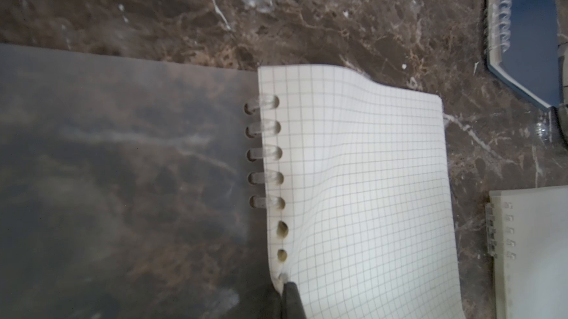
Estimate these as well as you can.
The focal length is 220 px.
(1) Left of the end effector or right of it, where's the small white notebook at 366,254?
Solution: Right.
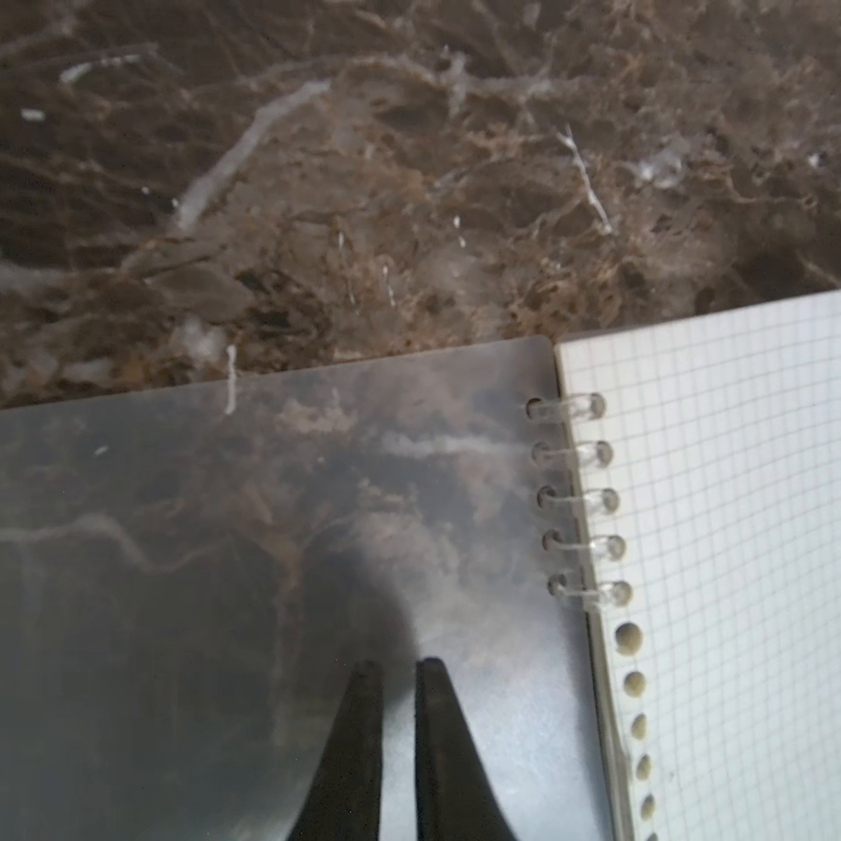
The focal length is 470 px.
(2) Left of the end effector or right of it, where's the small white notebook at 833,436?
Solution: Right.
